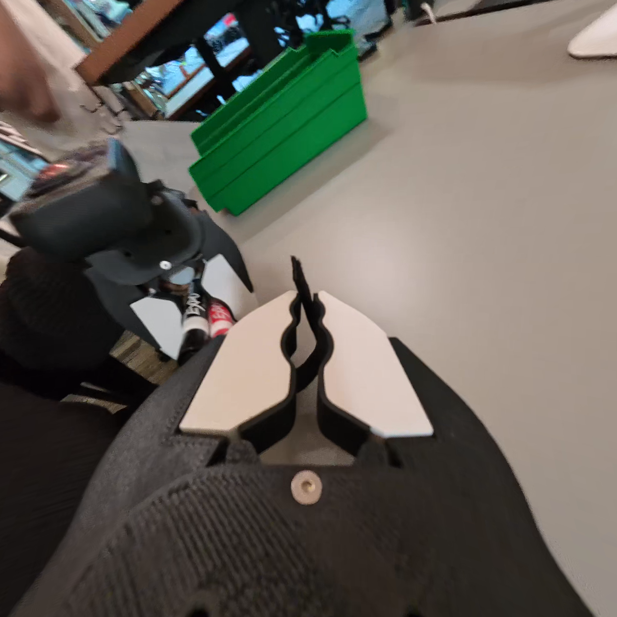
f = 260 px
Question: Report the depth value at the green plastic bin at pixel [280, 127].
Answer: Depth: 14.7 in.

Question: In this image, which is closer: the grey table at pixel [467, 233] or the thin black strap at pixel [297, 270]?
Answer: It looks like the thin black strap is nearer.

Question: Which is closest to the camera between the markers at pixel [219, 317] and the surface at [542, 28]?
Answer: Pretty sure it's the markers at pixel [219, 317].

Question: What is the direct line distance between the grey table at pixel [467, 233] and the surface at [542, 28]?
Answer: Close to 12.8 in.

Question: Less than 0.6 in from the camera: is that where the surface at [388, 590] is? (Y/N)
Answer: N.

